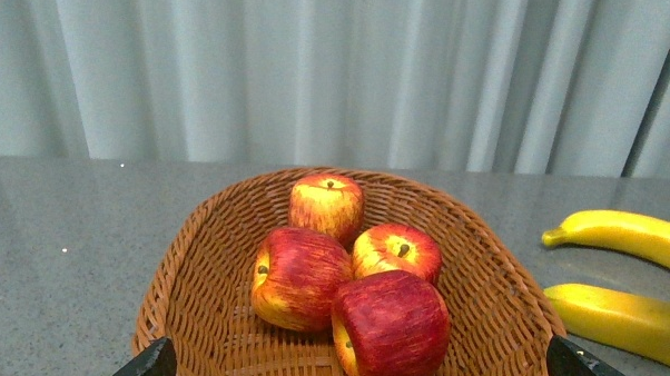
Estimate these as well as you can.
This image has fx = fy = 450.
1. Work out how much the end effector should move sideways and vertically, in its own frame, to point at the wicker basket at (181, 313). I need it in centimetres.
8.9 cm left; 9.9 cm down
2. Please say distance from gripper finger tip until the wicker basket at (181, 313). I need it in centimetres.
19.3 cm
